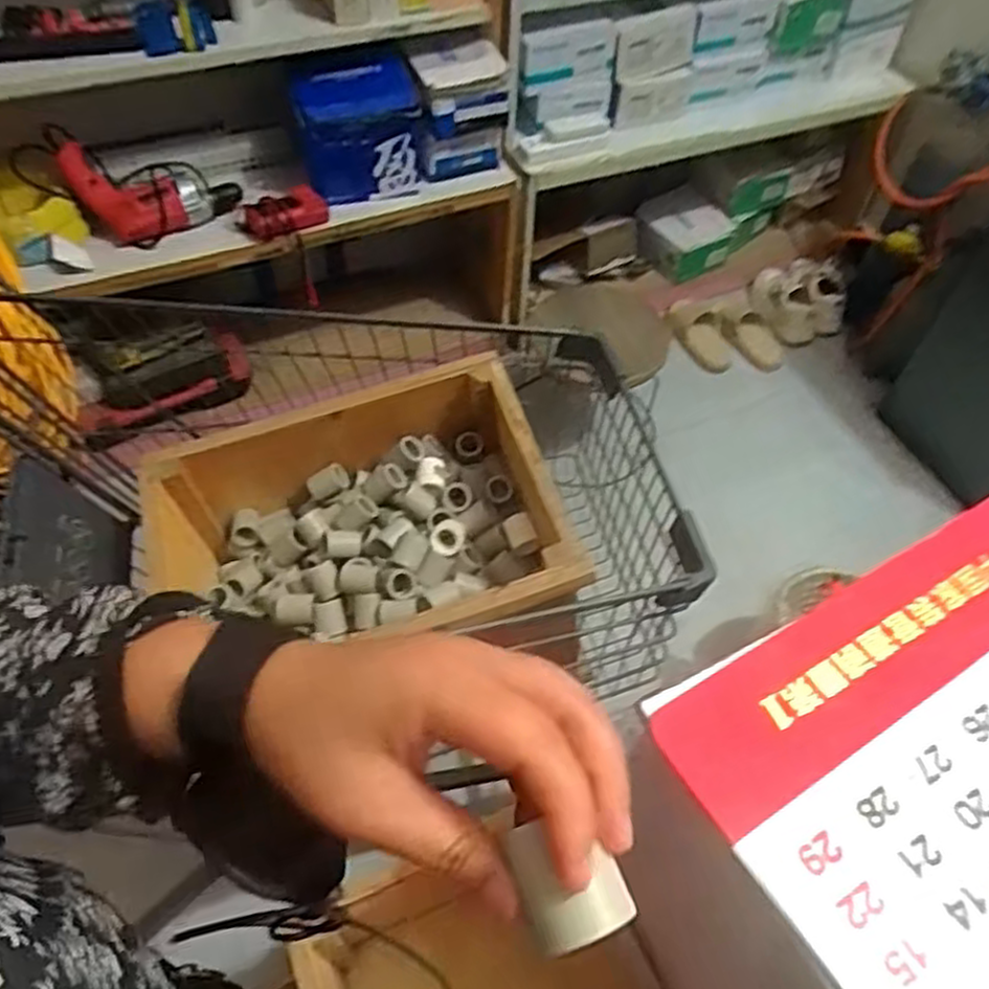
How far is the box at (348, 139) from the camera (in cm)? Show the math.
Edge pixels: (358, 58), (385, 198)
True size: about 25.9 cm
Apparent size = sqrt((385 - 358)^2 + (198 - 58)^2) = 143 px
Focal length: about 800 px
Distance = focal length * true size / apparent size = 800 * 25.9 / 143 = 144.9 cm
